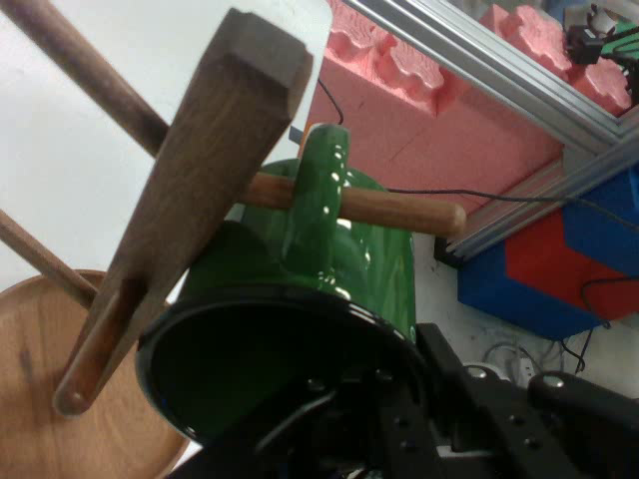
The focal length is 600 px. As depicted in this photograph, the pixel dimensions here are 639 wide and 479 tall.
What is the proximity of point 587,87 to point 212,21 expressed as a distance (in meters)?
0.79

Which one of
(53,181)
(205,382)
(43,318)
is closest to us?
(205,382)

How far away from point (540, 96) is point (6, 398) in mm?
947

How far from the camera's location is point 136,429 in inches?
14.80

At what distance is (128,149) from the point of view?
470mm

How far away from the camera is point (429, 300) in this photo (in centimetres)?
139.5

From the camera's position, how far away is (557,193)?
1.21 metres

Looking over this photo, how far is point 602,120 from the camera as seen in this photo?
108.9cm

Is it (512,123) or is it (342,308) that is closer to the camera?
(342,308)

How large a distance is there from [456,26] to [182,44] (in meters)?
0.56

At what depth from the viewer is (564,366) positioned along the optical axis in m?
1.52

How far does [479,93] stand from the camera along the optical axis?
1.09 meters

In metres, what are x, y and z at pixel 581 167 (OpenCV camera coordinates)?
(0.487, -0.134, 1.136)

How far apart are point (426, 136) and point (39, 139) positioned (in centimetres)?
88.7

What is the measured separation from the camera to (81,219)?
425 mm

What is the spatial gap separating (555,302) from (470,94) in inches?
21.91

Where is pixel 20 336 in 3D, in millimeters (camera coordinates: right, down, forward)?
(-180, 59, 366)

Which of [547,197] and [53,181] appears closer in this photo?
[53,181]

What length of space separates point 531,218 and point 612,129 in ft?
0.84

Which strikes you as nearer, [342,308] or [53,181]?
[342,308]

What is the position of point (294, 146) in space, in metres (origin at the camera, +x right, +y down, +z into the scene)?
(-0.025, -0.089, 0.579)

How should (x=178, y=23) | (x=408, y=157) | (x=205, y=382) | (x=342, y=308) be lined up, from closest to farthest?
(x=342, y=308) < (x=205, y=382) < (x=178, y=23) < (x=408, y=157)

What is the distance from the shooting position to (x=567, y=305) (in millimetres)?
1375
